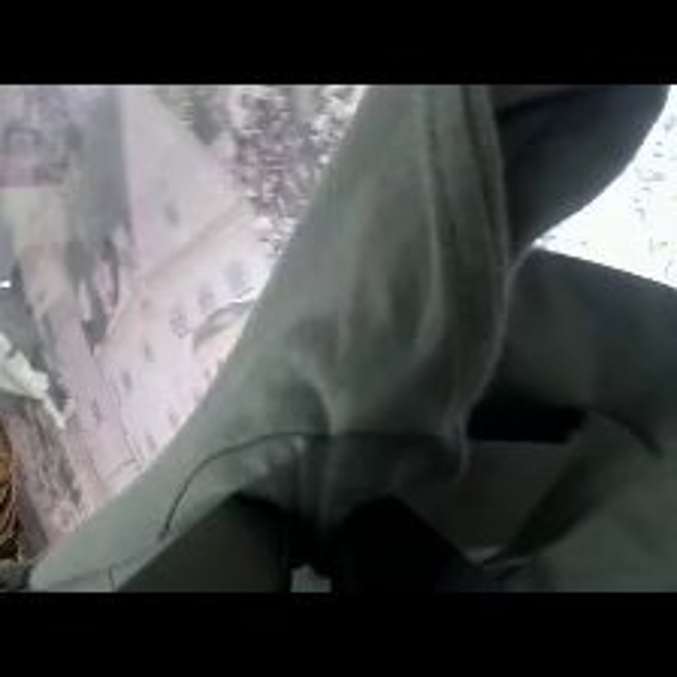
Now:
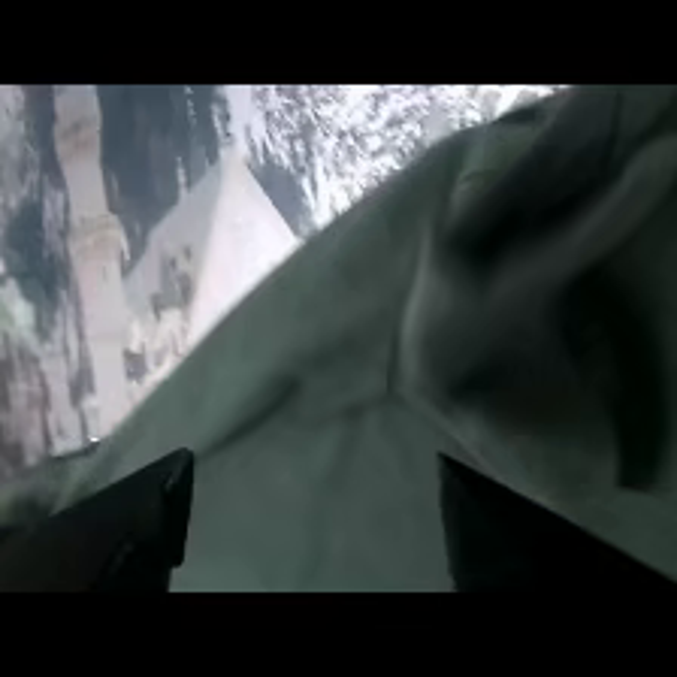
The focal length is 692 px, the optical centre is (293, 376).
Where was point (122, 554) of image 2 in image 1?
on the gripper
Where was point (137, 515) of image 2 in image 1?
on the gripper
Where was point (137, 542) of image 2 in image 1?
on the gripper
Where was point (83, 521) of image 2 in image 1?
on the gripper
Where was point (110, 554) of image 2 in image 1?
on the gripper
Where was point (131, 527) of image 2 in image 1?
on the gripper
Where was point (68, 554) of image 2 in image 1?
on the gripper
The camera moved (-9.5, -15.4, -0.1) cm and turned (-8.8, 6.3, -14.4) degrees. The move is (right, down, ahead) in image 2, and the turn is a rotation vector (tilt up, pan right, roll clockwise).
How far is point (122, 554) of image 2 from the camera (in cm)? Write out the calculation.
In image 1: it moves with the camera, so can't triangulate
Depth by eye ≈ 12.0 cm
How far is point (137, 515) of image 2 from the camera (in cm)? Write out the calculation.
In image 1: it moves with the camera, so can't triangulate
Depth by eye ≈ 12.6 cm
